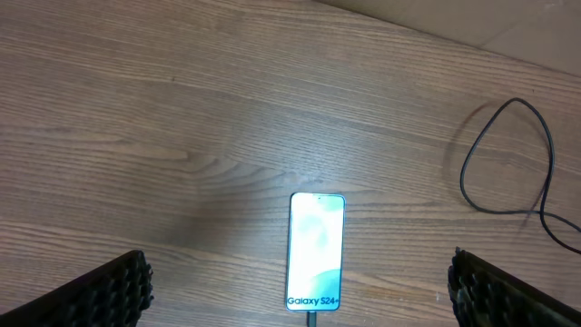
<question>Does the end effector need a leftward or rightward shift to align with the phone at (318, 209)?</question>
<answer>Right</answer>
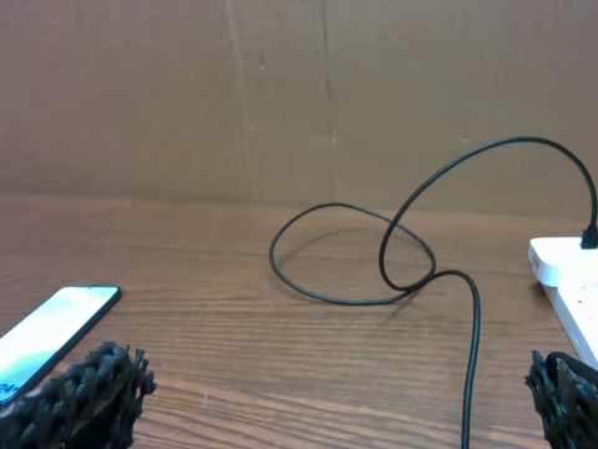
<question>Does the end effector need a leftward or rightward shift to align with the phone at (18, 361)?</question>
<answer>Left</answer>
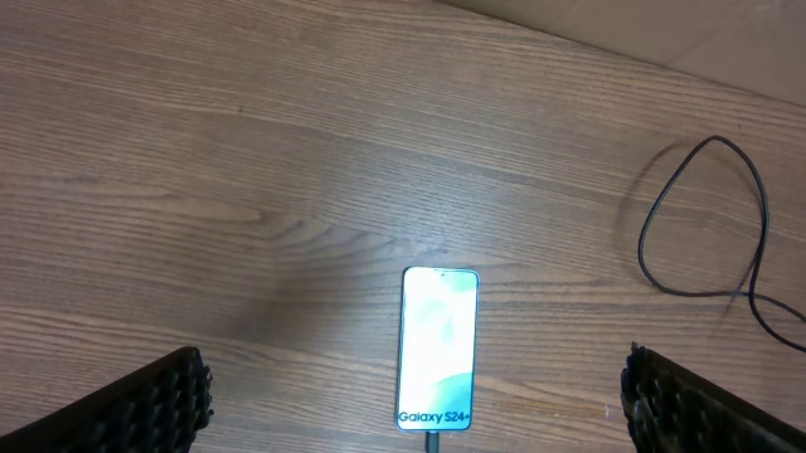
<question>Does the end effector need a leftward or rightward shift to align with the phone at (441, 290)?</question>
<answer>Right</answer>
